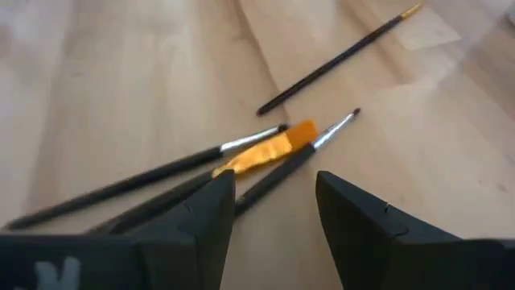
1. What is the current distance between the fingertips and the orange-gold stretch at (283, 144)? Roughly is fine. Reply in plain English.
29 mm.
2. In this picture, the thin paintbrush at (390, 24) is left of the gripper or right? Reply in plain English.
Confirmed: right.
3. How deep is the thin paintbrush at (390, 24) relative to the fingertips, in the gripper's pointing direction? Roughly is fine. Reply in plain English.
107 mm along the approach axis.
4. Point the gripper at the thin paintbrush at (390, 24): going by the camera picture, up or down? Reply in plain English.
Go up.
